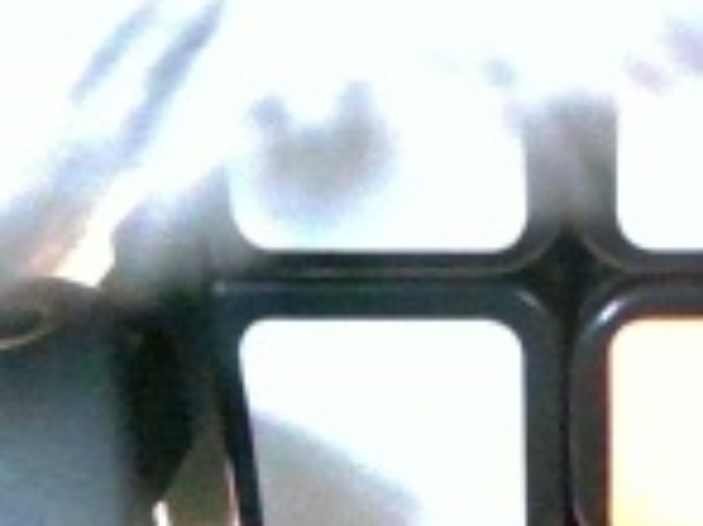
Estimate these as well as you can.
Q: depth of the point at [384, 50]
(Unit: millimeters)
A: ~68 mm
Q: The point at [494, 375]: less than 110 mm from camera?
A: yes
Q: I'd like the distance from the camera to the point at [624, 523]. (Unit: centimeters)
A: ~7.5 cm
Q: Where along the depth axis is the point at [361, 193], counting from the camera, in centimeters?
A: ~7.2 cm
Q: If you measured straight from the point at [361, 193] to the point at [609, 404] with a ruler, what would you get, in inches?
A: ~0.9 in
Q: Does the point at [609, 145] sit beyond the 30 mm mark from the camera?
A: yes
